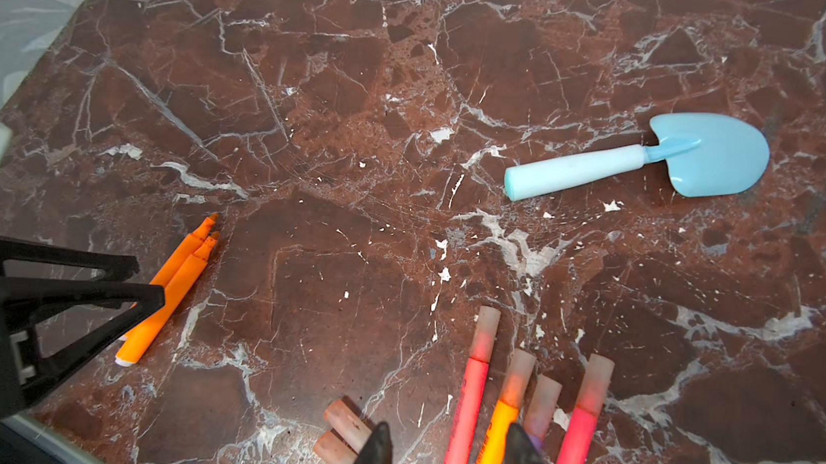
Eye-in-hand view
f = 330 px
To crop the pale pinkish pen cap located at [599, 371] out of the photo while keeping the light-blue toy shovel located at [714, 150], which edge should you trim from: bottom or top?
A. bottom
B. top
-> A
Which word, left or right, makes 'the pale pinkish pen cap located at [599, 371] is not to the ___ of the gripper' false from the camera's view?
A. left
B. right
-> B
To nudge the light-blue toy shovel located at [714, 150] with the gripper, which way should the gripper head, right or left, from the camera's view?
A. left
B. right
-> B
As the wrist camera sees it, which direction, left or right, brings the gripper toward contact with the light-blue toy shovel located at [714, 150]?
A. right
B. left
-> A
